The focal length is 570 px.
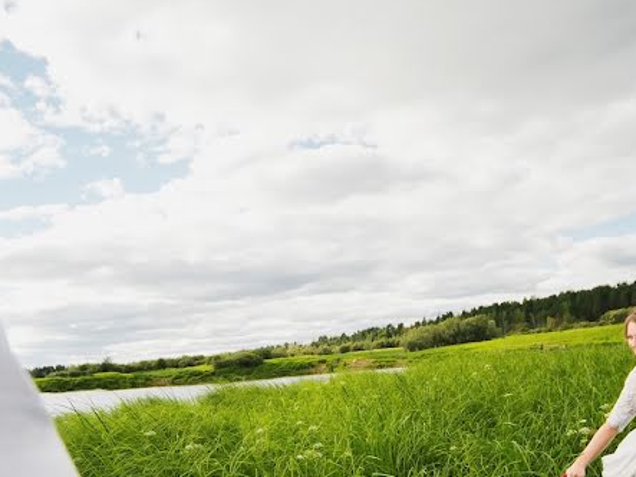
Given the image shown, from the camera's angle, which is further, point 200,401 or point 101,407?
point 200,401

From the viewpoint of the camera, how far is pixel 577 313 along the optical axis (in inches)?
2349

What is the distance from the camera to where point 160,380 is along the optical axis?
30.1 m

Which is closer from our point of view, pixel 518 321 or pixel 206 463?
pixel 206 463

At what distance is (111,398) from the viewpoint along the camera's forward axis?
26.4 feet

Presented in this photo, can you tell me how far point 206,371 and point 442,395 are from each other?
22.9 m

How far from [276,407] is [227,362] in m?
25.1

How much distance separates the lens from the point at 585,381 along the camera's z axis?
7267 millimetres

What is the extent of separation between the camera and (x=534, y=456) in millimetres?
4411

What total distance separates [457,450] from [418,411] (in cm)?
156

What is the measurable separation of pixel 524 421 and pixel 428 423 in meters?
1.18

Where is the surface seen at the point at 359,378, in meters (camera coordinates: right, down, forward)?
(0.71, 2.42, 9.41)

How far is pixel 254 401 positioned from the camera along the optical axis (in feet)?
29.7

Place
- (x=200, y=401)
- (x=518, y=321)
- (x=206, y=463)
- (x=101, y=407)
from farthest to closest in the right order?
(x=518, y=321) → (x=200, y=401) → (x=101, y=407) → (x=206, y=463)

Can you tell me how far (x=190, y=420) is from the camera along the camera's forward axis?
6.68 m

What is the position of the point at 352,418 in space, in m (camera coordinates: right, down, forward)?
(0.36, 1.88, 5.67)

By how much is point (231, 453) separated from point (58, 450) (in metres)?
4.75

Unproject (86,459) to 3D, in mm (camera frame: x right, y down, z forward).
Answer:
(-2117, 2048, 5122)

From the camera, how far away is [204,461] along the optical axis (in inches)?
178

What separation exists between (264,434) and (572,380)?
4554 mm

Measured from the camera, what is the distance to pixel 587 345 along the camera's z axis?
13194 mm

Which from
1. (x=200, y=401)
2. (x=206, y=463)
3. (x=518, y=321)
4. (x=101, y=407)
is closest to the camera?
(x=206, y=463)
